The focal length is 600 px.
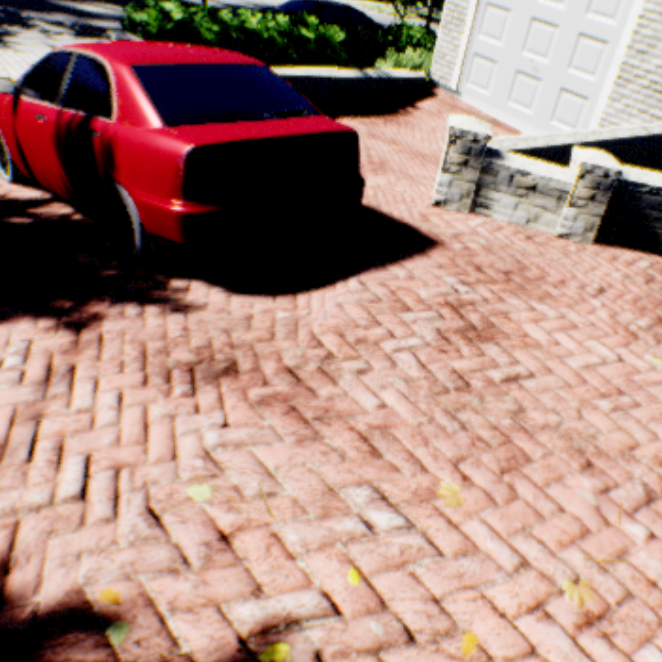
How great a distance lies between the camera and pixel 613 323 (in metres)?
4.87

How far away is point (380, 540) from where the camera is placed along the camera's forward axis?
2.99 meters

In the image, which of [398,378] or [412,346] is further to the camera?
[412,346]

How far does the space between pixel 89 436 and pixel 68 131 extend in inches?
122

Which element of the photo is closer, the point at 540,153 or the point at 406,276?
the point at 406,276

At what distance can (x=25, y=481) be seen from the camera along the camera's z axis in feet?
10.5

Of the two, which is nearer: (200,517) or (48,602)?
(48,602)

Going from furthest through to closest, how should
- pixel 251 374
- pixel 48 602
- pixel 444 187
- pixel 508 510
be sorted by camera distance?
pixel 444 187 → pixel 251 374 → pixel 508 510 → pixel 48 602

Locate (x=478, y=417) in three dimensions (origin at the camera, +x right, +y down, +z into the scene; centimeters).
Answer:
(94, 54, 375)

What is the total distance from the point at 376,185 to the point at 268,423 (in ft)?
14.6

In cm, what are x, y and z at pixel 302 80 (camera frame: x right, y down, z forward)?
(-45, -438, 1039)

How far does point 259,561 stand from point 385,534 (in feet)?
1.99

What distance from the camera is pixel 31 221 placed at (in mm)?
6026

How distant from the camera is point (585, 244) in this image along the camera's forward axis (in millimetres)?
6092

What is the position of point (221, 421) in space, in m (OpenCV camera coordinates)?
(-0.58, 0.49, 3.52)

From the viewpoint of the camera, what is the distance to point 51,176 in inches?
238

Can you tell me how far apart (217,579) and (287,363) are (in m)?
1.50

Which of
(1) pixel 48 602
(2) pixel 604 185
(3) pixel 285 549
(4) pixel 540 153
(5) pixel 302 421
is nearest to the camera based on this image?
(1) pixel 48 602

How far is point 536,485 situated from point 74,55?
519 cm

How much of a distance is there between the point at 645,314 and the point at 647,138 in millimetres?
4741

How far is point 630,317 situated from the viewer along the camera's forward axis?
497cm

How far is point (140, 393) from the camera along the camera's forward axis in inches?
148

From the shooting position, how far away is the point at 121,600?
266cm
